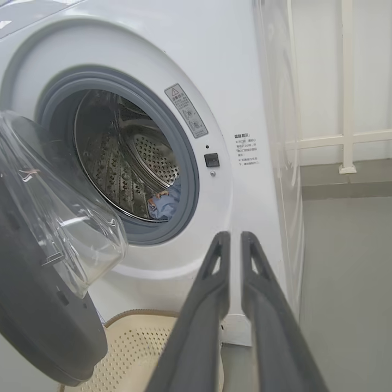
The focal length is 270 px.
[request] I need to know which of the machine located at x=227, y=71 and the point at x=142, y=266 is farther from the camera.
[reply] The point at x=142, y=266
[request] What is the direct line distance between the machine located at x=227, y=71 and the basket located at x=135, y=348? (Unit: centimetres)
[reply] 62.9 centimetres
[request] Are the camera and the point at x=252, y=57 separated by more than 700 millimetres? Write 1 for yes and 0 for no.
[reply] 0
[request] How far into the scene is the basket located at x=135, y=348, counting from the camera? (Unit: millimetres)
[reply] 636 millimetres
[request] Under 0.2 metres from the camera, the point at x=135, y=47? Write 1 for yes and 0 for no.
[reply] 0
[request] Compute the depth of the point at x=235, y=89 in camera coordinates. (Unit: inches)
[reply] 13.7 inches
